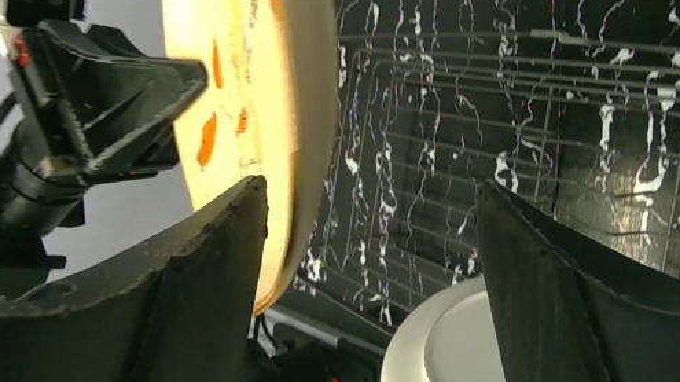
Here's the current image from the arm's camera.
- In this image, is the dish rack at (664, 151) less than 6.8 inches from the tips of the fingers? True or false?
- false
